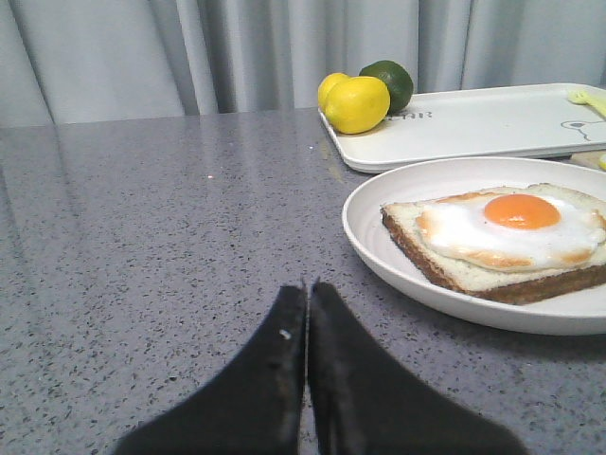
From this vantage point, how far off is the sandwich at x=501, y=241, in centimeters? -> Around 25.1 centimeters
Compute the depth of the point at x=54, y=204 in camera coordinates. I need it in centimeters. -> Around 41.2 centimeters
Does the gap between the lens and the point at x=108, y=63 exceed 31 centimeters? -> Yes
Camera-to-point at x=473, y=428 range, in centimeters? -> Around 6.1 centimeters
